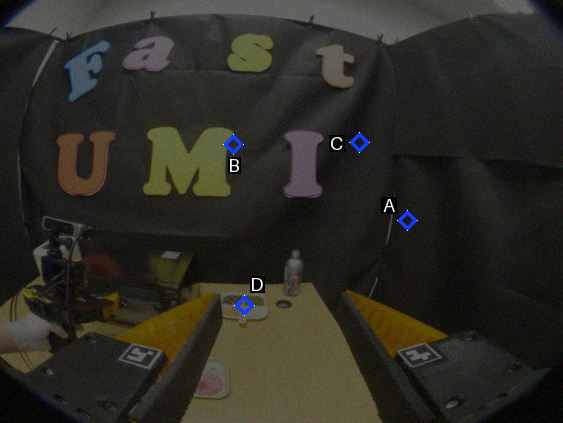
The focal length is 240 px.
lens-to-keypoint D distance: 689 millimetres
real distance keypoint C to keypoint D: 884 millimetres
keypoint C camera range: 981 millimetres
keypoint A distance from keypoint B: 812 millimetres
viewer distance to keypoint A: 920 millimetres
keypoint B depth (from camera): 887 millimetres
